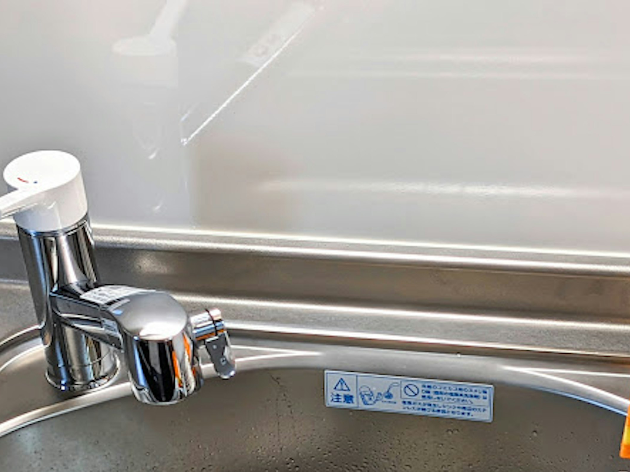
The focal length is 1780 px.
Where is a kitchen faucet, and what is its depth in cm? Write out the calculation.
Location: (96, 304)
Opposite edges: (5, 170), (180, 399)
Span in the image = √((180 - 5)² + (399 - 170)²) = 288 px
Physical span ≈ 19.4 cm
Depth = focal length × physical span / span in the image = 1780 × 19.4 / 288 = 119.9 cm
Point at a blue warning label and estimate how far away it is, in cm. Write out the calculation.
Location: (408, 396)
Opposite edges: (324, 387), (492, 404)
Span in the image = √((492 - 324)² + (404 - 387)²) = 169 px
Physical span ≈ 12.2 cm
Depth = focal length × physical span / span in the image = 1780 × 12.2 / 169 = 128.5 cm
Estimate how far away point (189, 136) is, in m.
1.28
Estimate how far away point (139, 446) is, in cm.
131.2
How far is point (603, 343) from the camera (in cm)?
126.6
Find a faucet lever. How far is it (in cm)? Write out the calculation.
Location: (215, 340)
Opposite edges: (202, 311), (231, 377)
Span in the image = √((231 - 202)² + (377 - 311)²) = 72 px
Physical span ≈ 4.8 cm
Depth = focal length × physical span / span in the image = 1780 × 4.8 / 72 = 118.7 cm
